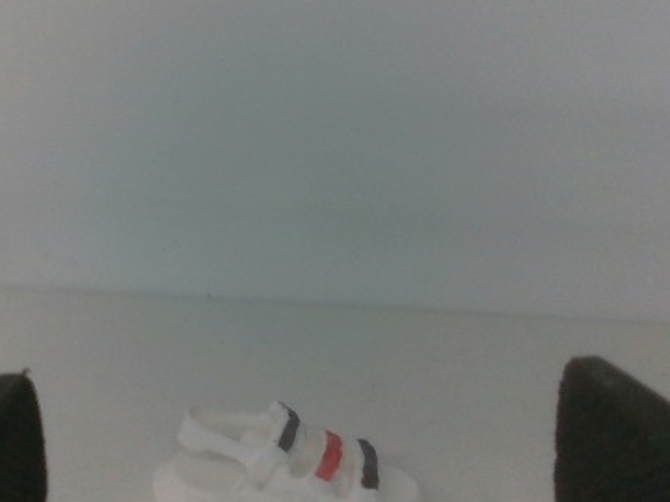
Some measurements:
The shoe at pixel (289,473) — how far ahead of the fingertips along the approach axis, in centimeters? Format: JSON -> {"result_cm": 23.1}
